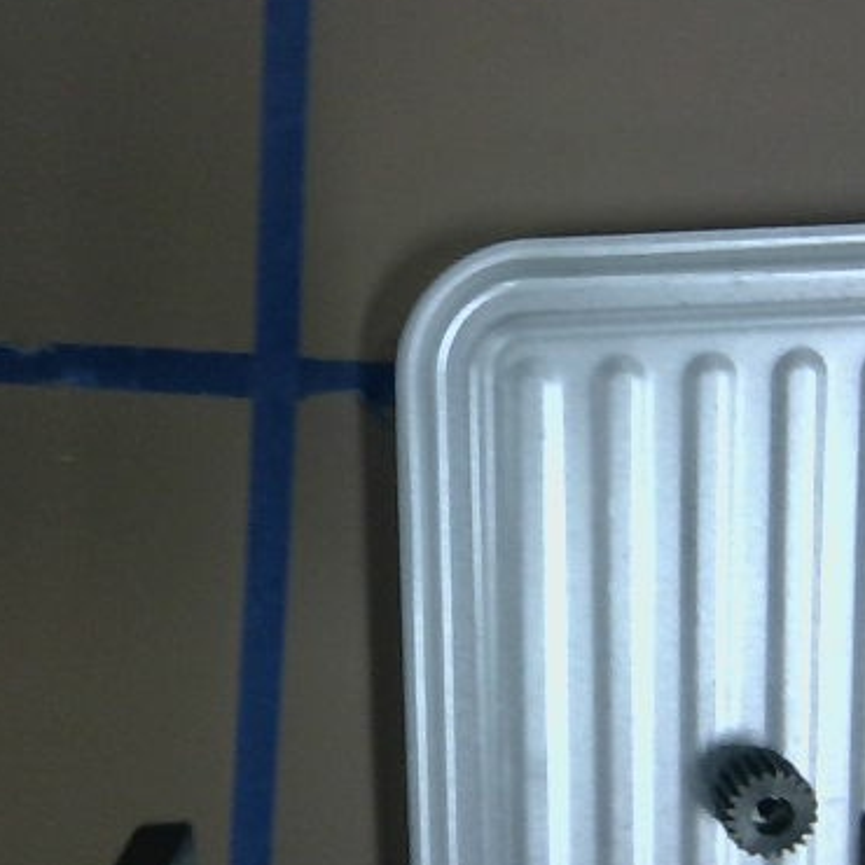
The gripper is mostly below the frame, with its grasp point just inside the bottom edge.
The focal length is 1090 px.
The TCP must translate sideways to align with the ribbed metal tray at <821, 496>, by 0.075 m right.
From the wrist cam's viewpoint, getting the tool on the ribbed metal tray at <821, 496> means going up.
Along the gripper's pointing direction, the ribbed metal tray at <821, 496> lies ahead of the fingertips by 0.093 m.
